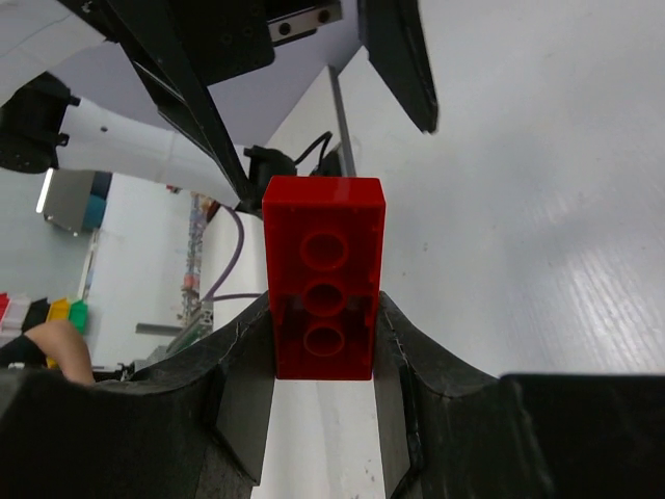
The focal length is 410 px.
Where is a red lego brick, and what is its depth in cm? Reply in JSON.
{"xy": [322, 220], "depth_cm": 10.6}
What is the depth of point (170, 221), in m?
2.58
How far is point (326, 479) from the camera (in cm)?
49.5
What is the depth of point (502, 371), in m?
0.34
